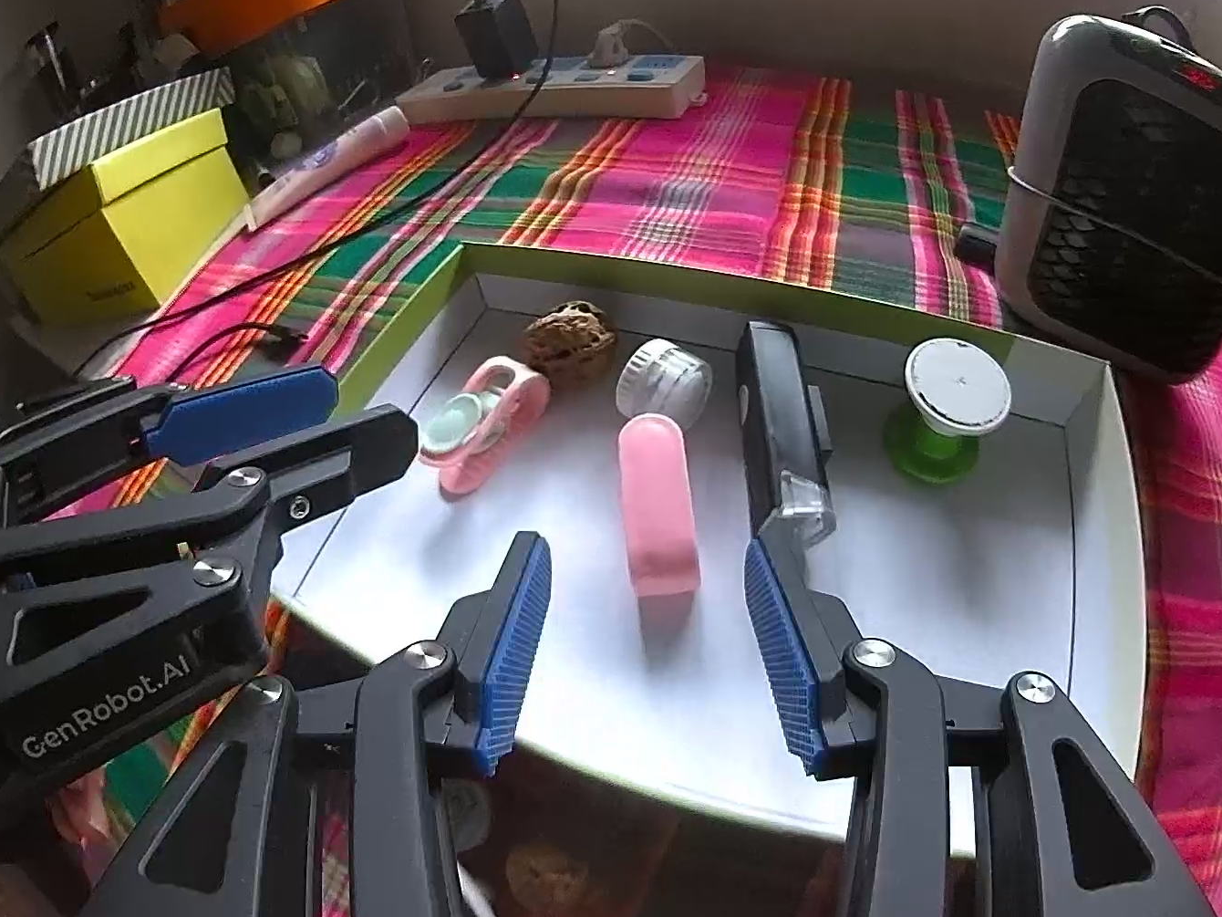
### depth from camera for the pink stapler at x=502, y=401
17.1 cm

### Before I pick it up, is the pink stapler at x=502, y=401 wider than 1 cm?
yep

